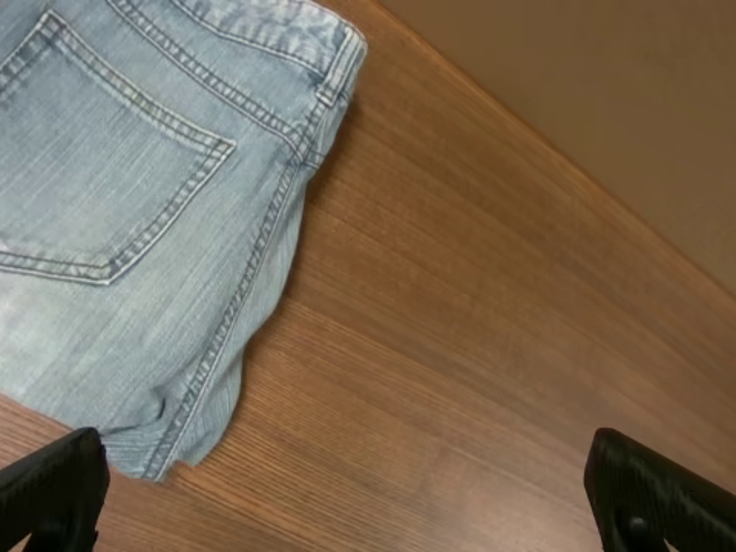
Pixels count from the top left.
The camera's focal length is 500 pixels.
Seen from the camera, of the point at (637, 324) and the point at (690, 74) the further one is the point at (637, 324).
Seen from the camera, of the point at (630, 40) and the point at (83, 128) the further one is the point at (630, 40).
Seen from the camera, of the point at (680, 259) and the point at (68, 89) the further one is the point at (680, 259).
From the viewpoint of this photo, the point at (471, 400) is 15 inches away.
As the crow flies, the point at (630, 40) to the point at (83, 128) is 14 inches.
